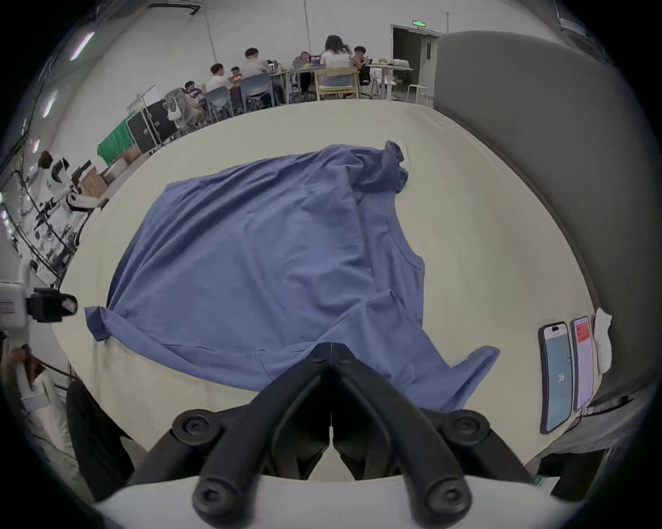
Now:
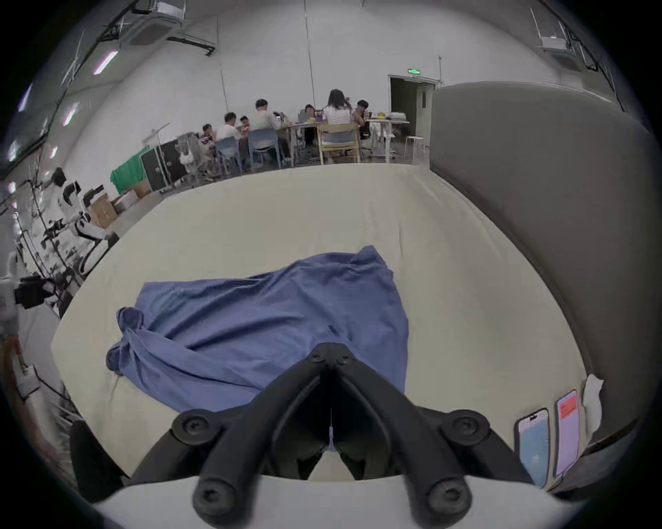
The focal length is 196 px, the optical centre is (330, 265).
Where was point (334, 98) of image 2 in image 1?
[332, 43]
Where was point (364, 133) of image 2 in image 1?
[364, 79]
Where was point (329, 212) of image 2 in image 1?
[332, 133]
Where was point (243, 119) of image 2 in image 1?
[234, 69]
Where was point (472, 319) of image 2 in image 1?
[487, 225]
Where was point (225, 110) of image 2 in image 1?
[213, 63]
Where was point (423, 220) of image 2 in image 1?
[430, 144]
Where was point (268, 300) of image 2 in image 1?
[272, 202]
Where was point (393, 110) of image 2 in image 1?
[395, 57]
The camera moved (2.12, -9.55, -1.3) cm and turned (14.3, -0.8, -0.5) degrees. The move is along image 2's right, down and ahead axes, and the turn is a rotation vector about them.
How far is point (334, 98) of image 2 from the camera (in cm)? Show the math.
Match in image 1: (332, 43)
Lens distortion: too large to triangulate
Depth by eye: about 199.3 cm
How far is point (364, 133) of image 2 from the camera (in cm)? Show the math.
Match in image 1: (364, 79)
Lens distortion: too large to triangulate
Depth by eye: about 332.5 cm
